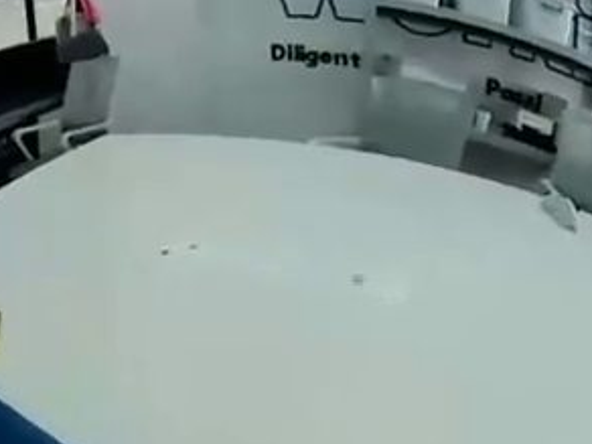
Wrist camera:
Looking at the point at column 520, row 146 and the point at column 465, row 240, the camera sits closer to the point at column 465, row 240.
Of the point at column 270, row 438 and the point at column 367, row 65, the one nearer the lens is the point at column 270, row 438.
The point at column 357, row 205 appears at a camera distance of 0.69 meters.
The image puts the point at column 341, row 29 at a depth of 2.42 meters.
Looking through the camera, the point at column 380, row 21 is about 2.34 meters away.
